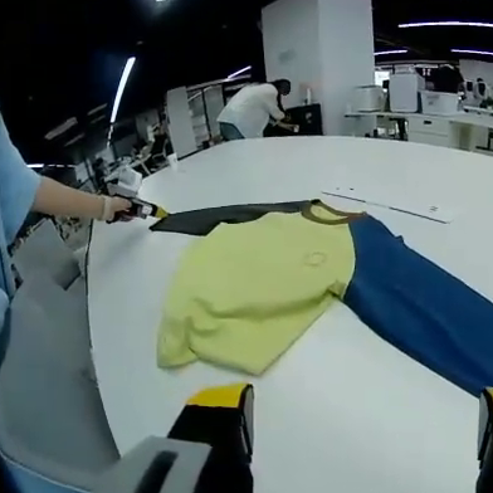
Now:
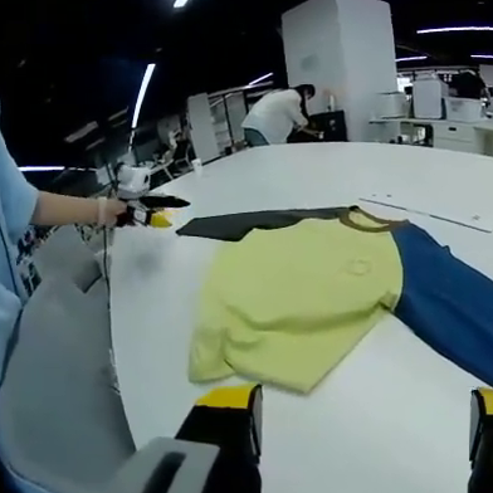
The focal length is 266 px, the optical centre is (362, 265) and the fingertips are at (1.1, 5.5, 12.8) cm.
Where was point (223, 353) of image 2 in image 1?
[187, 340]
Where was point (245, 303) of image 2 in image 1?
[210, 294]
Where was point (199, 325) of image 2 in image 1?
[166, 314]
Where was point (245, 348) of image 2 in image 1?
[207, 335]
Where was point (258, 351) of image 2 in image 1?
[218, 337]
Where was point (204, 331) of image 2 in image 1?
[171, 320]
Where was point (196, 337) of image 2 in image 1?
[164, 326]
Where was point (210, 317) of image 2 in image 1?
[177, 307]
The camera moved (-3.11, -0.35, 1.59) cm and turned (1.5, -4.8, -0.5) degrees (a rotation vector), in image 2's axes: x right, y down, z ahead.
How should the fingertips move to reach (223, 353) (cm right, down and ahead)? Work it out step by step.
Match in image 1: (187, 340)
Lens distortion: too large to triangulate
Depth by eye ≈ 24.2 cm
Right of the camera ≈ -14.7 cm
Down from the camera ≈ 9.3 cm
From the fingertips = (right, down, depth) - fingertips = (-14.7, 9.3, 24.2) - (1.1, 5.5, 12.8) = (-15.8, 3.8, 11.4) cm
Between the fingers? no
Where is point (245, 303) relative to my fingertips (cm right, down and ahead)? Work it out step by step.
Match in image 1: (210, 294)
Lens distortion: too large to triangulate
Depth by eye ≈ 28.9 cm
Right of the camera ≈ -13.7 cm
Down from the camera ≈ 4.5 cm
From the fingertips = (right, down, depth) - fingertips = (-13.7, 4.5, 28.9) - (1.1, 5.5, 12.8) = (-14.8, -1.0, 16.1) cm
Between the fingers? no
